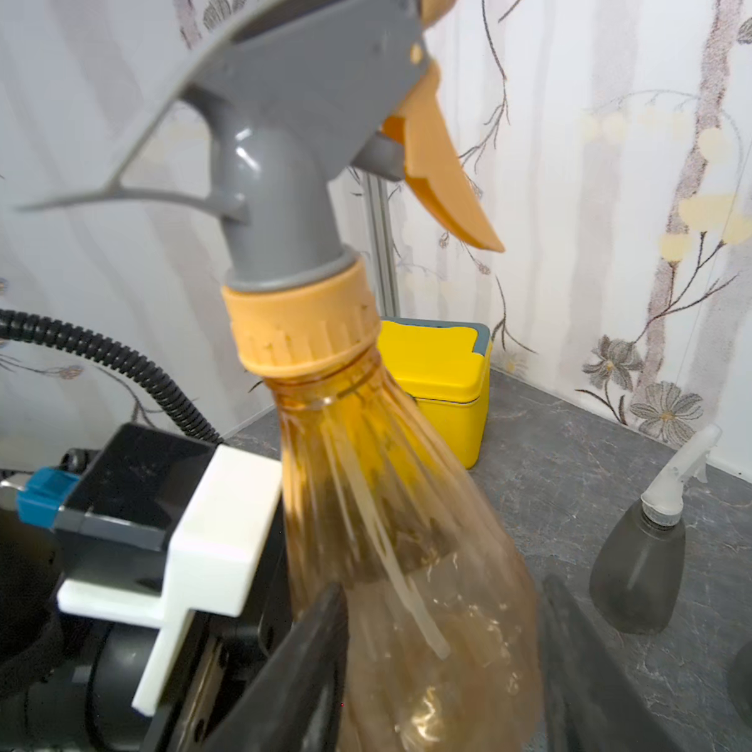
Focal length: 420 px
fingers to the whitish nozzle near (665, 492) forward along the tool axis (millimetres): 224
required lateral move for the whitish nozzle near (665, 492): right
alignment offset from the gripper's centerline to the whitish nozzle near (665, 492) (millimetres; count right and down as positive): [199, 169]
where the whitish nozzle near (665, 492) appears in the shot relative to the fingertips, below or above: above
